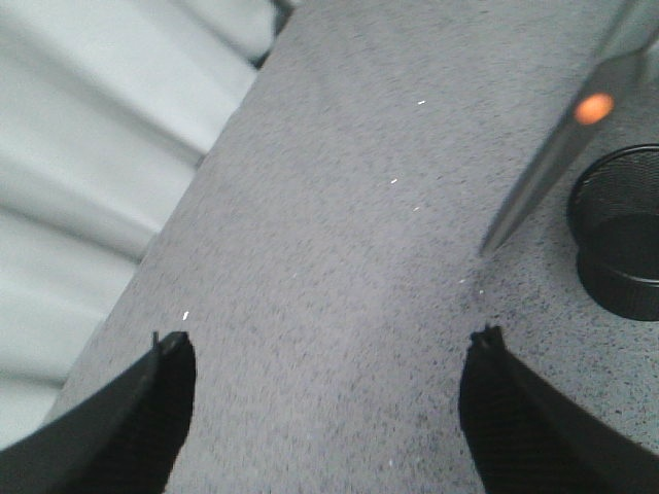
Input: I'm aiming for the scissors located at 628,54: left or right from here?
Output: right
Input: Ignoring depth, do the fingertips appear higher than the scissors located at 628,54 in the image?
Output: no
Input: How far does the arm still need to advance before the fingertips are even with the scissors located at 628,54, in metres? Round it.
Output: 0.10m
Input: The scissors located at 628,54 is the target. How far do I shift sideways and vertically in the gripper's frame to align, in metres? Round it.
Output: right: 0.11m / up: 0.07m
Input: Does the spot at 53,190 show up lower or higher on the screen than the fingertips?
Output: higher
